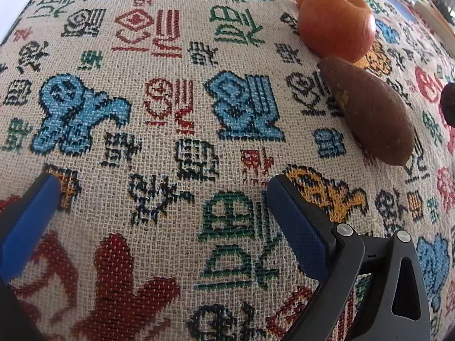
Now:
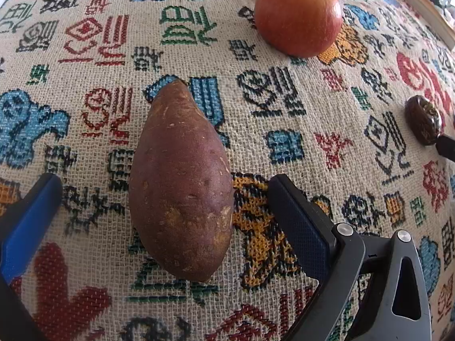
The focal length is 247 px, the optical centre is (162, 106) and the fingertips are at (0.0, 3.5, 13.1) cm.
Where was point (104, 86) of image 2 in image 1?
[164, 77]
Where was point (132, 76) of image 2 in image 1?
[191, 69]
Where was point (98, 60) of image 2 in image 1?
[154, 51]
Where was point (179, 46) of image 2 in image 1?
[232, 45]
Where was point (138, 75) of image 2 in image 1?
[197, 69]
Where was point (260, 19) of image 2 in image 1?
[305, 26]
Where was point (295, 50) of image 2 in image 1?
[334, 57]
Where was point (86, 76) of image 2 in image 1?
[144, 66]
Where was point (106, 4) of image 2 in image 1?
out of view
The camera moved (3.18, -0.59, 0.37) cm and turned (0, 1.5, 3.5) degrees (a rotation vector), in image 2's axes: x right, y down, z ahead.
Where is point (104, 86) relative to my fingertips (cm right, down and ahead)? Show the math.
Same point in image 1: (164, 77)
Lens distortion: small
Corrected for the turn = (164, 77) rotated by (0, -1.5, -3.5) degrees = (156, 77)
Disparity in x = 156 - 104 = 52 px
Pixels from centre = 156 - 162 = -6 px
Depth = (focal length * move right - pixels from centre * move ahead) / disparity = (247 * 3.18 - (-6) * 0.37) / 52 = (785.46 - (-2.22)) / 52 = 787.68 / 52 = 15.1 cm
Right of the camera = (x - centre x) * depth / focal length = (104 - 162) * 15.1 / 247 = -3.5 cm
Down from the camera = (y - centre y) * depth / focal length = (86 - 106) * 15.1 / 247 = -1.2 cm
From the fingertips = (right, down, depth) - fingertips = (-3.5, -1.2, 15.1) - (0.0, 3.5, 13.1) = (-3.5, -4.7, 2.0) cm
If I closed now, would that point be between the fingertips? no
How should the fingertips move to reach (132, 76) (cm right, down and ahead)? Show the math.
Same point in image 1: (191, 69)
Lens distortion: small
Corrected for the turn = (191, 69) rotated by (0, -1.5, -3.5) degrees = (182, 68)
Disparity in x = 182 - 132 = 50 px
Pixels from centre = 182 - 162 = 20 px
Depth = (focal length * move right - pixels from centre * move ahead) / disparity = (247 * 3.18 - 20 * 0.37) / 50 = (785.46 - 7.4) / 50 = 778.06 / 50 = 15.6 cm
Right of the camera = (x - centre x) * depth / focal length = (132 - 162) * 15.6 / 247 = -1.9 cm
Down from the camera = (y - centre y) * depth / focal length = (76 - 106) * 15.6 / 247 = -1.9 cm
From the fingertips = (right, down, depth) - fingertips = (-1.9, -1.9, 15.6) - (0.0, 3.5, 13.1) = (-1.9, -5.4, 2.5) cm
If I closed now, would that point be between the fingertips? no
